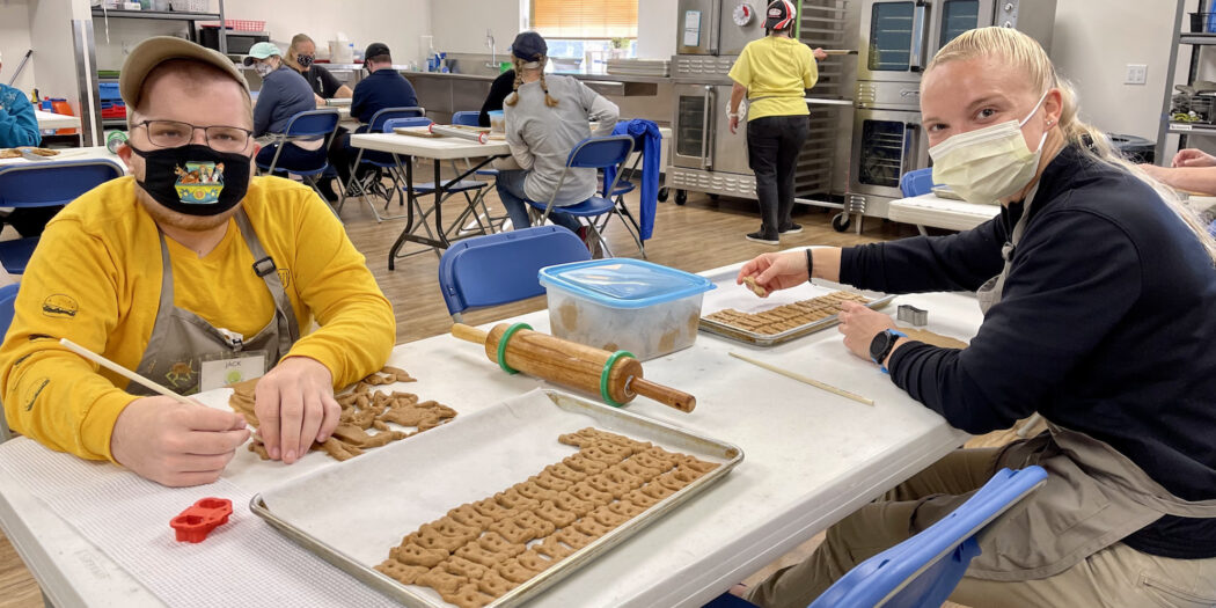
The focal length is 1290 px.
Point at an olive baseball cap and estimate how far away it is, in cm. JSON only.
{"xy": [163, 55], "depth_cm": 181.5}
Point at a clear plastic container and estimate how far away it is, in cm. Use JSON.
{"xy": [624, 306], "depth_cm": 190.0}
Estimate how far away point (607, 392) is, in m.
1.745
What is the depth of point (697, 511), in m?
1.473
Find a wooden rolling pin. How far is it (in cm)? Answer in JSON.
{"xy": [574, 365], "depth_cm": 178.9}
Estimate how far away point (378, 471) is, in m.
1.524
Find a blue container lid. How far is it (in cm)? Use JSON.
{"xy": [624, 283], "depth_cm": 201.7}
